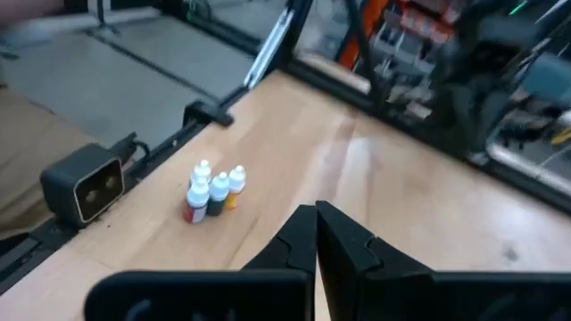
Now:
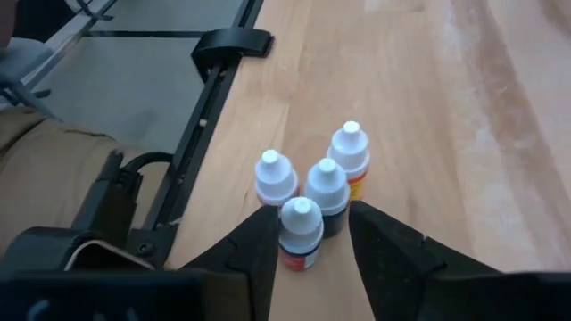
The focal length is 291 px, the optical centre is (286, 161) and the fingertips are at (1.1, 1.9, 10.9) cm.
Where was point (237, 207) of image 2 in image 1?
[172, 189]
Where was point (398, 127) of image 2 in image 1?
[268, 188]
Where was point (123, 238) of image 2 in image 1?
[118, 170]
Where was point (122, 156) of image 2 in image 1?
[137, 137]
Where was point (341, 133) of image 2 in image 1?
[234, 169]
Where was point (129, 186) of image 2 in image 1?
[131, 151]
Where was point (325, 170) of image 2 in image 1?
[221, 178]
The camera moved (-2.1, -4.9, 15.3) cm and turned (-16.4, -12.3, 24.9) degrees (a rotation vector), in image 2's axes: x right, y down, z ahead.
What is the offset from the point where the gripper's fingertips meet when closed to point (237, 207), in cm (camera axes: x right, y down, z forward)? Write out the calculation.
Same point in image 1: (172, 189)
Lens distortion: small
Corrected for the turn = (172, 189) rotated by (16.4, 12.3, -24.9) degrees = (242, 138)
Shift in y = 138 - 207 = -69 px
Pixels from centre = 138 - 161 = -23 px
Depth = (focal length * move down - pixels from centre * move ahead) / shift = (291 * (-4.9) - (-23) * 15.3) / (-69) = (-1425.9 - (-351.9)) / (-69) = -1074 / (-69) = 15.6 cm
Right of the camera = (x - centre x) * depth / focal length = (237 - 286) * 15.6 / 291 = -2.6 cm
Down from the camera = (y - centre y) * depth / focal length = (207 - 161) * 15.6 / 291 = 2.5 cm
Offset = (right, down, depth) - fingertips = (-2.6, 2.5, 15.6) - (1.1, 1.9, 10.9) = (-3.7, 0.6, 4.7) cm
Would the fingertips close on that exact spot? no
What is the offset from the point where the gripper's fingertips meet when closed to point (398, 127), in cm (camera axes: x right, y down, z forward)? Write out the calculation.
Same point in image 1: (268, 188)
Lens distortion: small
Corrected for the turn = (268, 188) rotated by (16.4, 12.3, -24.9) degrees = (325, 98)
Shift in x = 325 - 398 = -73 px
Pixels from centre = 325 - 286 = 39 px
Depth = (focal length * move right - pixels from centre * move ahead) / shift = (291 * (-2.1) - 39 * 15.3) / (-73) = (-611.1 - 596.7) / (-73) = -1207.8 / (-73) = 16.5 cm
Right of the camera = (x - centre x) * depth / focal length = (398 - 286) * 16.5 / 291 = 6.4 cm
Down from the camera = (y - centre y) * depth / focal length = (127 - 161) * 16.5 / 291 = -1.9 cm
Offset = (right, down, depth) - fingertips = (6.4, -1.9, 16.5) - (1.1, 1.9, 10.9) = (5.3, -3.8, 5.6) cm
Would the fingertips close on that exact spot? no
